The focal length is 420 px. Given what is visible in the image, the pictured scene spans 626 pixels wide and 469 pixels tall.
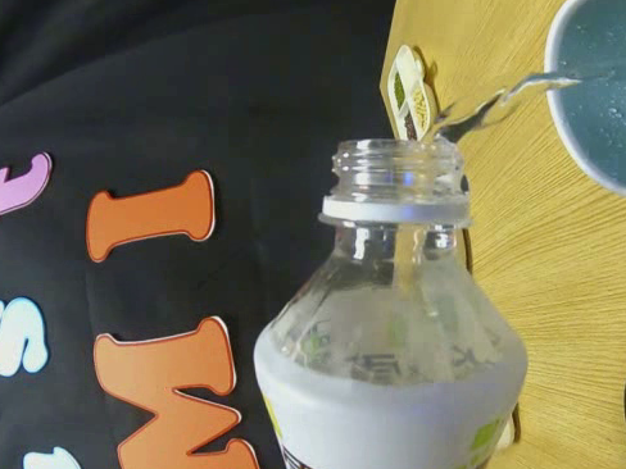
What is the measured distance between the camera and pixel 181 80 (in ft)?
3.15

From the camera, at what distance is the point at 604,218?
29.1 centimetres

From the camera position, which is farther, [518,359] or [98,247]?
[98,247]

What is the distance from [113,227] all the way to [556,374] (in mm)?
856

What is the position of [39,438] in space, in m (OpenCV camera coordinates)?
(-0.664, 0.478, 0.704)

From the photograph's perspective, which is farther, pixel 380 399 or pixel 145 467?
pixel 145 467

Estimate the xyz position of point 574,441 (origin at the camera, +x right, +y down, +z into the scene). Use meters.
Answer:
(0.271, 0.242, 0.326)

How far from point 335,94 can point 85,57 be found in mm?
836

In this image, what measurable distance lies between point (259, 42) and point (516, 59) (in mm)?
775

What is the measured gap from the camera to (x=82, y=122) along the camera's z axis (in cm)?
96.3

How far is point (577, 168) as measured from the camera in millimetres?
318

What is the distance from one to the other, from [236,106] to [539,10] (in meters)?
0.71

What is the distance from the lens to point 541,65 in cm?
34.1

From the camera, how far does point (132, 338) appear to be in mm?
750

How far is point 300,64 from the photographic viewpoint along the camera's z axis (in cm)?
93.5

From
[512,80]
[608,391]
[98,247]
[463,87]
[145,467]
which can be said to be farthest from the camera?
[98,247]

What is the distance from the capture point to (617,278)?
0.28 m
